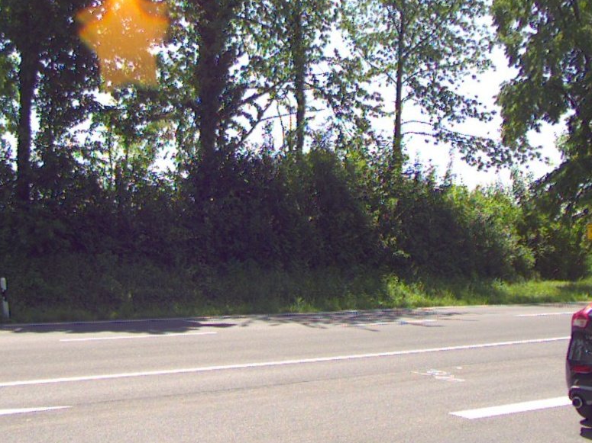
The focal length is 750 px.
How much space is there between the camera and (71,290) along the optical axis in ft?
63.0

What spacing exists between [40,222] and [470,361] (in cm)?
1333

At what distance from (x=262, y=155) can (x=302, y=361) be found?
17595mm

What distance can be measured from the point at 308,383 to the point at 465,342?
188 inches

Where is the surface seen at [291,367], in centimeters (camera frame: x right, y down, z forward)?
(-7, 171, 920)

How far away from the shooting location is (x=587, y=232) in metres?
32.4

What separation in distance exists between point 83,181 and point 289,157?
38.9ft

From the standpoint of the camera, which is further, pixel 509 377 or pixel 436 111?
pixel 436 111

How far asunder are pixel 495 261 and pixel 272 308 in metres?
17.5

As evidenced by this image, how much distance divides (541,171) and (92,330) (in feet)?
93.7

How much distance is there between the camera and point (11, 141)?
21.4m

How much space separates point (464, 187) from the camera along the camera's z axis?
3557 cm

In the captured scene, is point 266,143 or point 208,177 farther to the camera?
point 266,143

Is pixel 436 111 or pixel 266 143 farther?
pixel 436 111

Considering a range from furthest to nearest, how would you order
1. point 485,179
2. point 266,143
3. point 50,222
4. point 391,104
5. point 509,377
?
point 485,179, point 391,104, point 266,143, point 50,222, point 509,377

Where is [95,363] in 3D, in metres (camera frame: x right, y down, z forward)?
(-2.43, 1.66, 8.84)

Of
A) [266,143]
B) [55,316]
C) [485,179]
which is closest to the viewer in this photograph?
[55,316]

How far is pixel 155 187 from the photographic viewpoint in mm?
24803

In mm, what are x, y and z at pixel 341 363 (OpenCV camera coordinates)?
(544, 1713, 9557)

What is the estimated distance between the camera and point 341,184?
28.4 meters

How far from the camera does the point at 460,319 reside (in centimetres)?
1633

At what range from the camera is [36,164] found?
816 inches

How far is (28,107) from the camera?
21.7 meters
